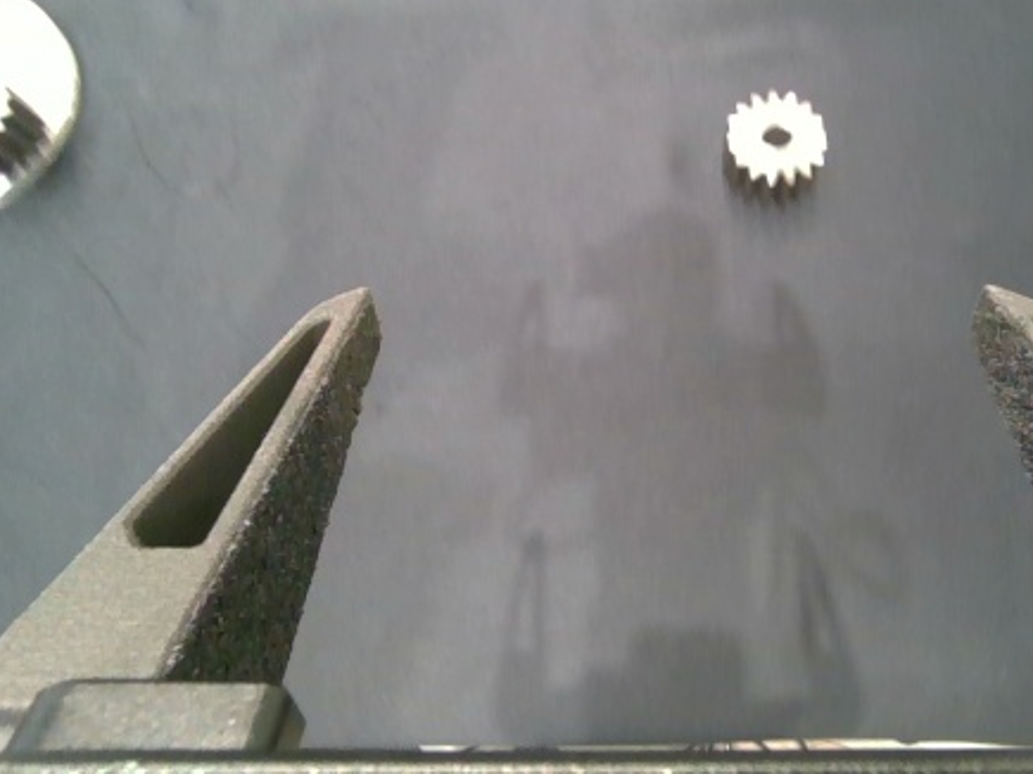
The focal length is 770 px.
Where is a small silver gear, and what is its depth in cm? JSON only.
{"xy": [775, 129], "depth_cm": 33.1}
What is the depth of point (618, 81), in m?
0.368
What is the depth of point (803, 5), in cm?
37.8
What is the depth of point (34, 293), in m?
0.346
